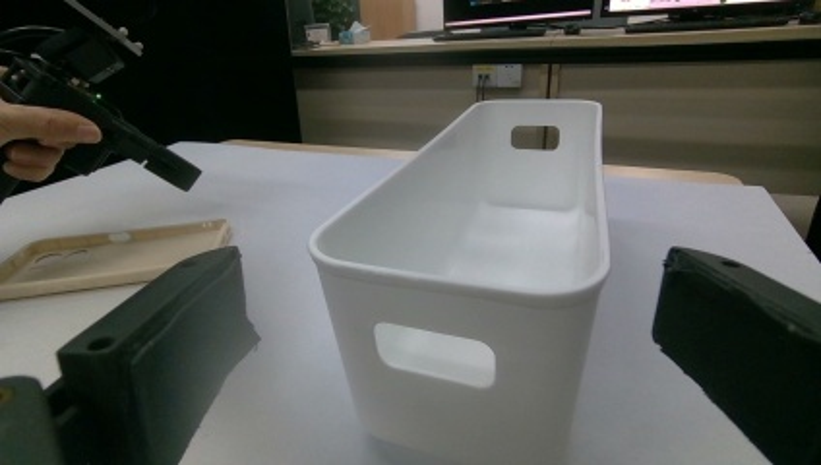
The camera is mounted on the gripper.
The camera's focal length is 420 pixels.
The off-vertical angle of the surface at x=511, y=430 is 3 degrees.
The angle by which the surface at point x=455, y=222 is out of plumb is 2 degrees.
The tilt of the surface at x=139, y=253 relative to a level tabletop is 1 degree.
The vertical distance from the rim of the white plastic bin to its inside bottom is 0.100 m.
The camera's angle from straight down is 61 degrees.
